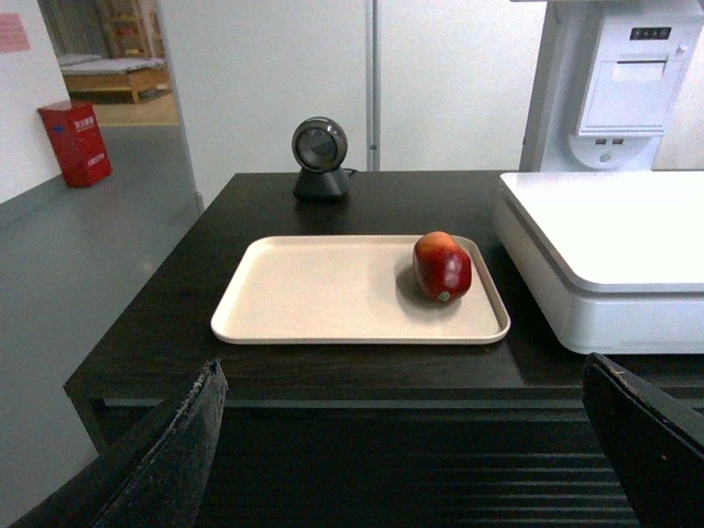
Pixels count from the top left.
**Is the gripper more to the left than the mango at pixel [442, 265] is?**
yep

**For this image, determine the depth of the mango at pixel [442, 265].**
0.463 m

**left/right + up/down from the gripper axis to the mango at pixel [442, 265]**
right 0.076 m and down 0.158 m

